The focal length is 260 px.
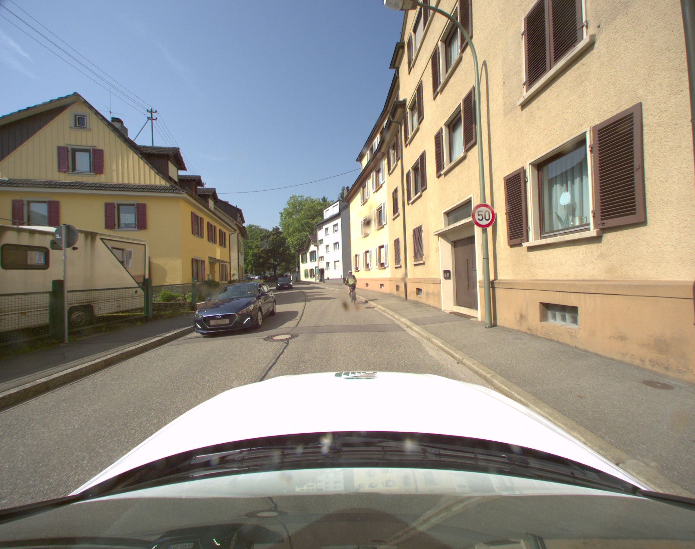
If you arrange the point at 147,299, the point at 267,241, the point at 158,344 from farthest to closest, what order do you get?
the point at 267,241
the point at 147,299
the point at 158,344

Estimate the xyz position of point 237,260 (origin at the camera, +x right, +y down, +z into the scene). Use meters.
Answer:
(-11.56, -1.27, 26.16)

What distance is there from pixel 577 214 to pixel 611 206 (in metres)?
0.97

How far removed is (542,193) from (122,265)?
43.8ft

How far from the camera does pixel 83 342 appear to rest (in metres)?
6.58

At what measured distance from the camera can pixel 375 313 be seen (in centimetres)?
1025

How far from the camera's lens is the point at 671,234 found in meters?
3.09

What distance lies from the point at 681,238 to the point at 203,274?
1901 centimetres

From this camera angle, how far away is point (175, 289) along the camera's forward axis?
44.1 feet

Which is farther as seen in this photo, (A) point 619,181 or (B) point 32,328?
(B) point 32,328

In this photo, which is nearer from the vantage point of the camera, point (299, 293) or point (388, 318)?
point (388, 318)

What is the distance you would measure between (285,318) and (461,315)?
6.08 meters

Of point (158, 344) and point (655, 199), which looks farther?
point (158, 344)

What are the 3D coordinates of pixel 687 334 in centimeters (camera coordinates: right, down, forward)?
(366, 67, 284)

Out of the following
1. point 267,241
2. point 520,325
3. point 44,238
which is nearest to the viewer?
point 520,325

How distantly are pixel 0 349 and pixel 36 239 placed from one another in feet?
9.24

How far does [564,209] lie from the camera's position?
4.91m

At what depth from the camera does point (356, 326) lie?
7.60 m

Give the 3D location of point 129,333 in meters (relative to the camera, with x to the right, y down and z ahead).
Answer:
(-6.50, 1.74, 7.57)

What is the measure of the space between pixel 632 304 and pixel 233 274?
23746 mm

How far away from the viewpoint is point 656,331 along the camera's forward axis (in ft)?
10.4

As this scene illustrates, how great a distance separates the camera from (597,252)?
3928mm

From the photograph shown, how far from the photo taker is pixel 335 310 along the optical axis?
11250 millimetres
